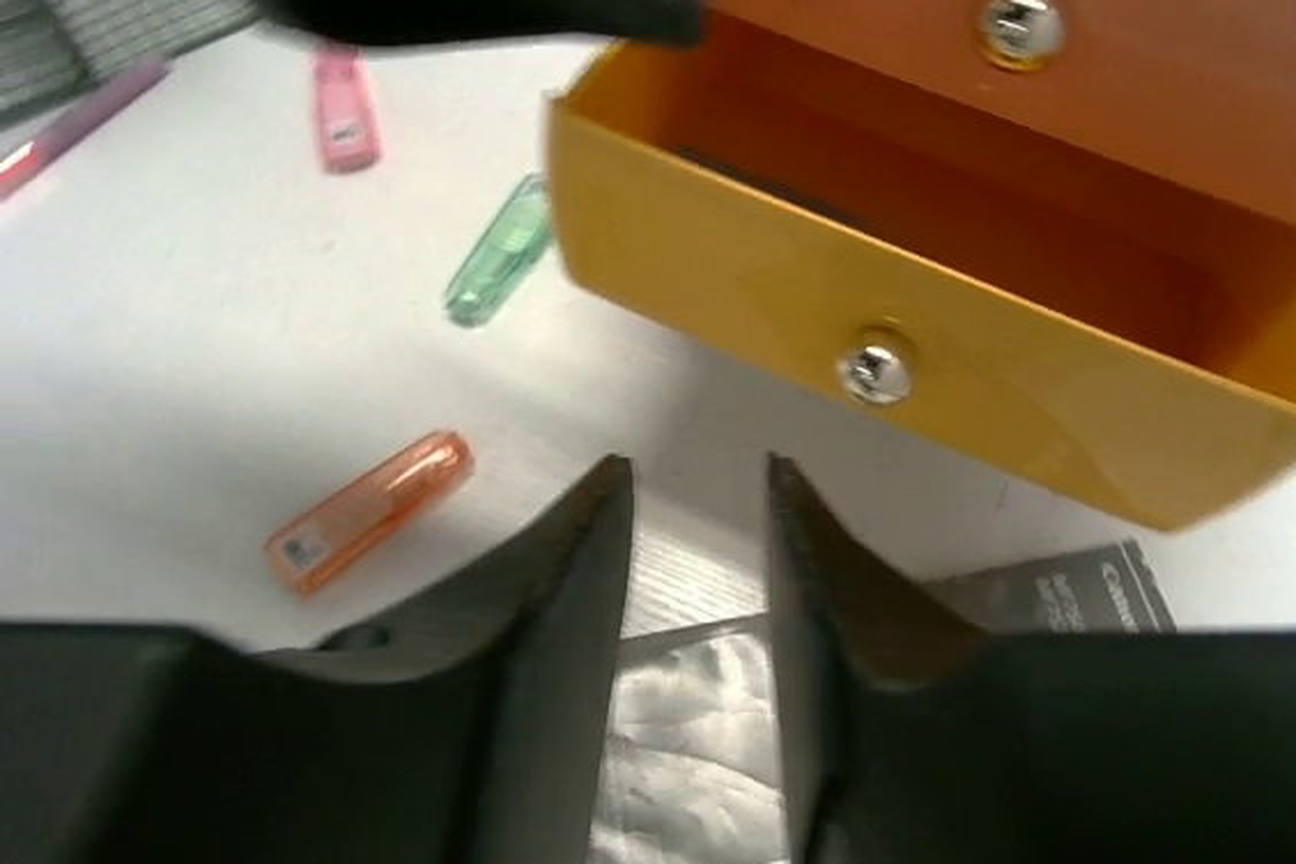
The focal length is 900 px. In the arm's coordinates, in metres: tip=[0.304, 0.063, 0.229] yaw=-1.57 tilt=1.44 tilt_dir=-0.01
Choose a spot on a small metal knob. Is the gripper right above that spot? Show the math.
Small metal knob: at (1023, 33)
Where the gripper would land: (669, 721)
Offset right in the image: about 0.077 m
Offset up in the image: about 0.123 m
Image right, in the arm's axes = (cos(yaw), sin(yaw)) = (cos(-1.57), sin(-1.57)) = (0.001, -1.000)
Image up, in the arm's axes = (-sin(yaw), cos(yaw)) = (1.000, 0.001)
Move = offset right * image right + offset up * image up = 0.077 * (0.001, -1.000) + 0.123 * (1.000, 0.001) = (0.123, -0.077) m
Goal = tip + move = (0.304, 0.063) + (0.123, -0.077) = (0.427, -0.014) m
Length of the move = sqrt(0.123^2 + (-0.077)^2) = 0.145 m
Lined up (within 0.02 m)? 0.145 >= 0.02, so no
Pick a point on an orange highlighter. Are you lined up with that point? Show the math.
Orange highlighter: at (325, 538)
Where the gripper would land: (669, 721)
Offset right in the image: about -0.134 m
Offset up in the image: about 0.061 m
Image right, in the arm's axes = (cos(yaw), sin(yaw)) = (cos(-1.57), sin(-1.57)) = (0.001, -1.000)
Image up, in the arm's axes = (-sin(yaw), cos(yaw)) = (1.000, 0.001)
Move = offset right * image right + offset up * image up = -0.134 * (0.001, -1.000) + 0.061 * (1.000, 0.001) = (0.061, 0.134) m
Goal = tip + move = (0.304, 0.063) + (0.061, 0.134) = (0.365, 0.197) m
Length of the move = sqrt(0.061^2 + 0.134^2) = 0.147 m
Lined up (within 0.02 m)? 0.147 >= 0.02, so no
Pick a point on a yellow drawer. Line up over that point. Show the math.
Yellow drawer: at (1039, 320)
Where the gripper would land: (669, 721)
Offset right in the image: about 0.087 m
Offset up in the image: about 0.067 m
Image right, in the arm's axes = (cos(yaw), sin(yaw)) = (cos(-1.57), sin(-1.57)) = (0.001, -1.000)
Image up, in the arm's axes = (-sin(yaw), cos(yaw)) = (1.000, 0.001)
Move = offset right * image right + offset up * image up = 0.087 * (0.001, -1.000) + 0.067 * (1.000, 0.001) = (0.067, -0.087) m
Goal = tip + move = (0.304, 0.063) + (0.067, -0.087) = (0.371, -0.024) m
Length of the move = sqrt(0.067^2 + (-0.087)^2) = 0.110 m
Lined up already (within 0.02 m)? 0.110 >= 0.02, so no
